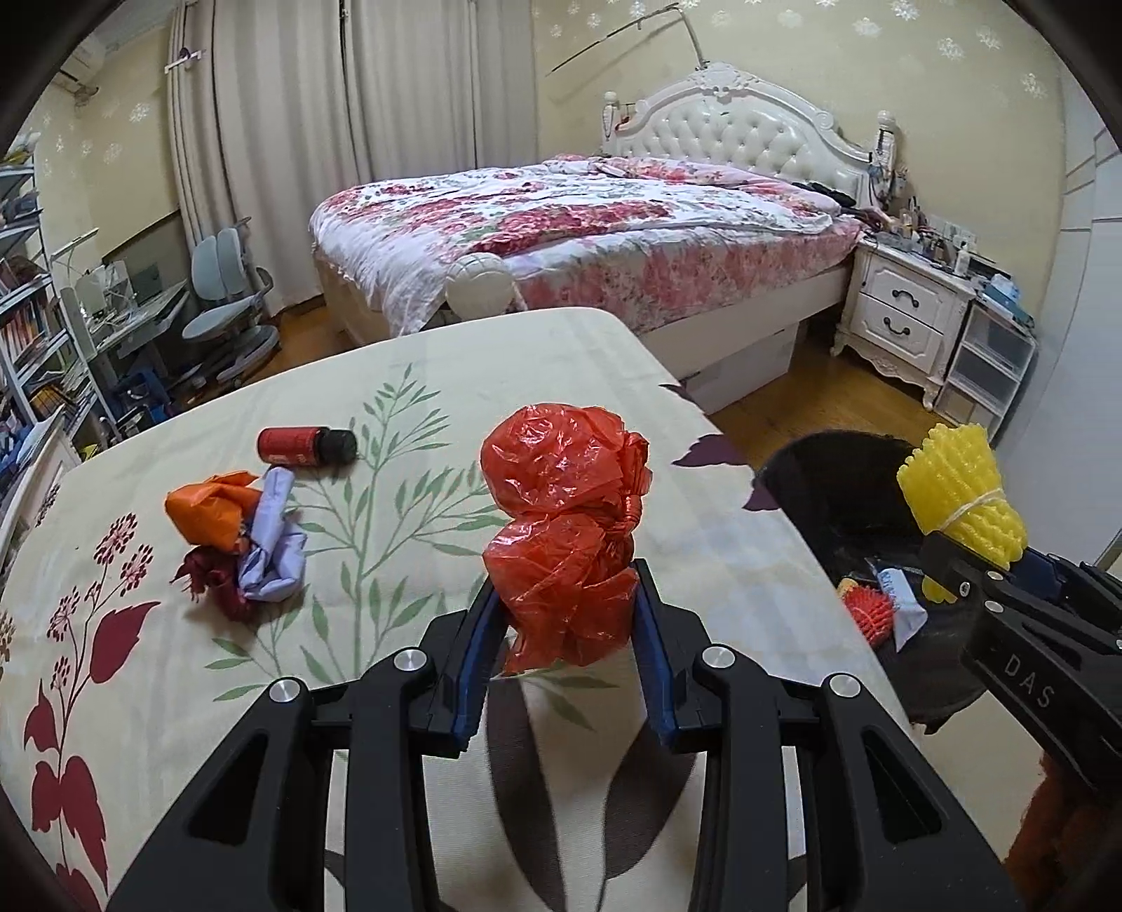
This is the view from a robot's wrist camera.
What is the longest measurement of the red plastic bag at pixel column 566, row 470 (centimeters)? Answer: About 6.8 cm
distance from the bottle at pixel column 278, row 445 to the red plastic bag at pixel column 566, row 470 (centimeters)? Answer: About 20.7 cm
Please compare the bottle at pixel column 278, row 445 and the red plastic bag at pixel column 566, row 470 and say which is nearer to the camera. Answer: The red plastic bag
